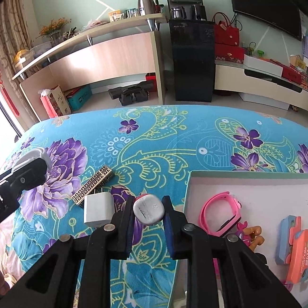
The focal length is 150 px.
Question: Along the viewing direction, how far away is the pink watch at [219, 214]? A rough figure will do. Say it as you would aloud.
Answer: Seventeen centimetres

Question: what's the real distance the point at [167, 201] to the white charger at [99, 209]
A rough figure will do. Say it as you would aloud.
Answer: Eleven centimetres

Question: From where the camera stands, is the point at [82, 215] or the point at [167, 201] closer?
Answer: The point at [167, 201]

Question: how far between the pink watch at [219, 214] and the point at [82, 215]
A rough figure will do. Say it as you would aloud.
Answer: Twenty centimetres

